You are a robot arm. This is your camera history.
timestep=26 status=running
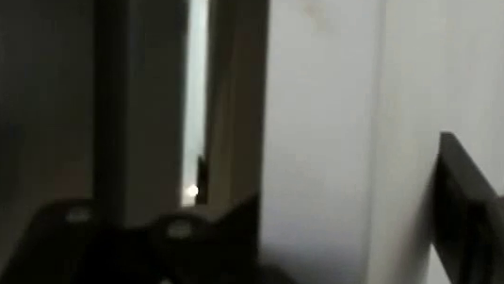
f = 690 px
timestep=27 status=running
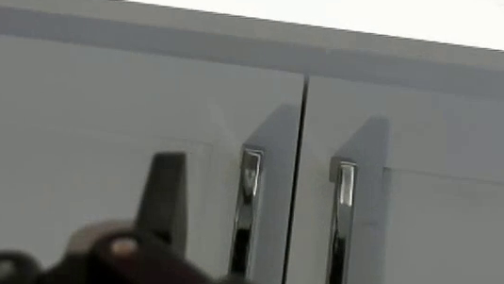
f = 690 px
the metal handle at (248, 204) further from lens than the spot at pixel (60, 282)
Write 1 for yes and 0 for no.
1

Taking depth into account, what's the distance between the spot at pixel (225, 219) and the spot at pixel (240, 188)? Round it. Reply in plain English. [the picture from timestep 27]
Between the spot at pixel (225, 219) and the spot at pixel (240, 188), the distance is 2 centimeters.

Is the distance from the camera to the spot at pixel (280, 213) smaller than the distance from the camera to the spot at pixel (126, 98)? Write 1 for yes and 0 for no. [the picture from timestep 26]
1

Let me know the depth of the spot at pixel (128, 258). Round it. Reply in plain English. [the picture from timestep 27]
The scene depth at the spot at pixel (128, 258) is 11 centimeters.

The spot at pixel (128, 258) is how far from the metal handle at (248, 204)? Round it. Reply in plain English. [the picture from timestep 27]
The vector from the metal handle at (248, 204) to the spot at pixel (128, 258) has a length of 35 centimeters.

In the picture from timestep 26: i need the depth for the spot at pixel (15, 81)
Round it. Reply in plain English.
The spot at pixel (15, 81) sits 15 centimeters from the camera.

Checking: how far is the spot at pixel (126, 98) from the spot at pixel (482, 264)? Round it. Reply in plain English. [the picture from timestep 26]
The actual distance between the spot at pixel (126, 98) and the spot at pixel (482, 264) is close to 9 centimeters.

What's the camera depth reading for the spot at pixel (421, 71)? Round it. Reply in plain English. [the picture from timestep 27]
The spot at pixel (421, 71) is at a depth of 48 centimeters.

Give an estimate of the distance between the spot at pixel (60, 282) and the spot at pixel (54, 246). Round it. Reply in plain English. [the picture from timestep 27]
The 3D distance between the spot at pixel (60, 282) and the spot at pixel (54, 246) comes to 36 centimeters.

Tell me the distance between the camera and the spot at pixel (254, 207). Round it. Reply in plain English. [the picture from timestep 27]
The distance from the camera to the spot at pixel (254, 207) is 47 centimeters.

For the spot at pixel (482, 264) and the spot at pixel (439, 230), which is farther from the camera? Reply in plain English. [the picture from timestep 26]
Of the spot at pixel (482, 264) and the spot at pixel (439, 230), the one with the larger depth is the spot at pixel (439, 230).

